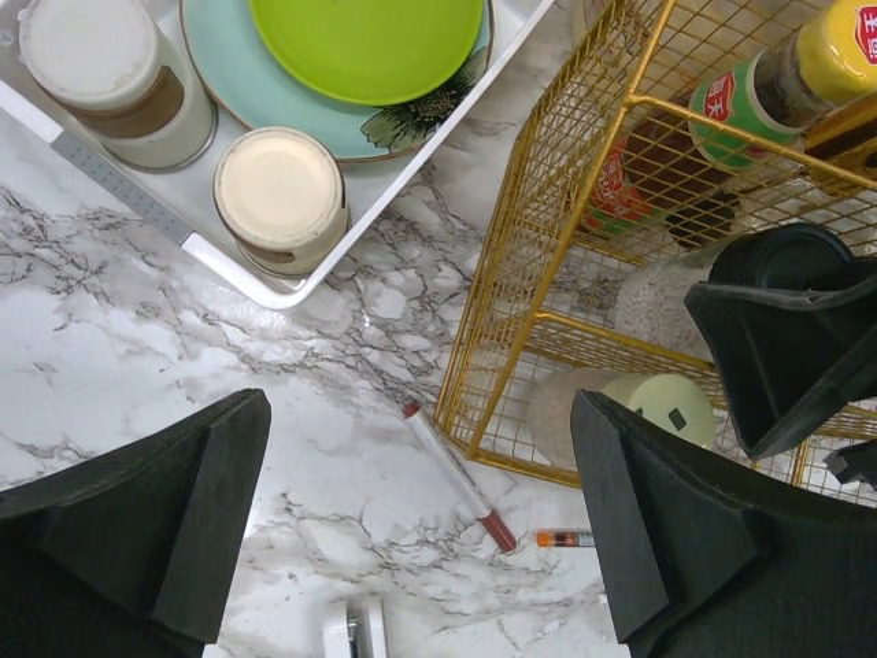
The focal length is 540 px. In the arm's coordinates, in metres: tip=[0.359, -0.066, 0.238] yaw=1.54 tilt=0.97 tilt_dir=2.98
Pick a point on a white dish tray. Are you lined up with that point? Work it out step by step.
White dish tray: pixel (184, 199)
Going straight down, the gripper lands at: (374, 390)
Offset right in the image ≈ -0.126 m
Offset up in the image ≈ 0.126 m
Image right, in the arm's axes = (cos(yaw), sin(yaw)) = (cos(1.54), sin(1.54)) = (0.031, 1.000)
Image up, in the arm's axes = (-sin(yaw), cos(yaw)) = (-1.000, 0.031)
Move = offset right × image right + offset up × image up = -0.126 × (0.031, 1.000) + 0.126 × (-1.000, 0.031) = (-0.130, -0.122) m
New position = tip + move = (0.359, -0.066) + (-0.130, -0.122) = (0.229, -0.188) m
Length of the move = √((-0.130)² + (-0.122)²) = 0.178 m
Lined up (within 0.02 m)? 0.178 ≥ 0.02, so no
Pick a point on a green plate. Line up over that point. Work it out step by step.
Green plate: pixel (361, 51)
Going straight down, the gripper lands at: (374, 390)
Offset right in the image ≈ -0.012 m
Offset up in the image ≈ 0.227 m
Image right, in the arm's axes = (cos(yaw), sin(yaw)) = (cos(1.54), sin(1.54)) = (0.031, 1.000)
Image up, in the arm's axes = (-sin(yaw), cos(yaw)) = (-1.000, 0.031)
Move = offset right × image right + offset up × image up = -0.012 × (0.031, 1.000) + 0.227 × (-1.000, 0.031) = (-0.227, -0.005) m
New position = tip + move = (0.359, -0.066) + (-0.227, -0.005) = (0.132, -0.071) m
Length of the move = √((-0.227)² + (-0.005)²) = 0.227 m
Lined up before the move (within 0.02 m)? 0.227 ≥ 0.02, so no
